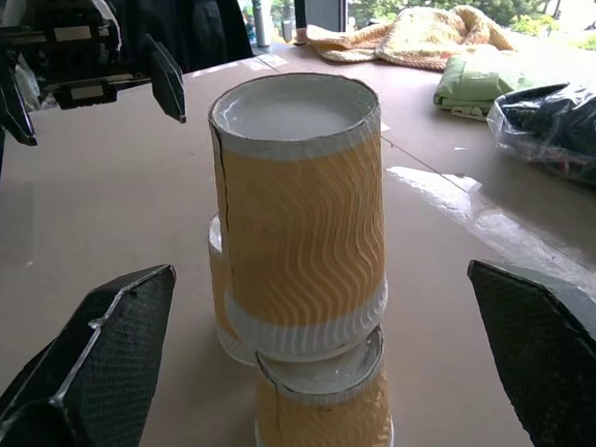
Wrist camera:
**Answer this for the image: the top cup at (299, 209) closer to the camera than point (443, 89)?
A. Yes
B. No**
A

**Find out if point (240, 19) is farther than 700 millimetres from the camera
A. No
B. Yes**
B

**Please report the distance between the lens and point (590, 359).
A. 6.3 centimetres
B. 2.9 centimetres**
A

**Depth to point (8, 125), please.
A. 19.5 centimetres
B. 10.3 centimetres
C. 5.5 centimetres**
A

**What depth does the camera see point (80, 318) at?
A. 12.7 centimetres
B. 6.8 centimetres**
B

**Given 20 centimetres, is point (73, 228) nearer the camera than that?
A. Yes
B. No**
B

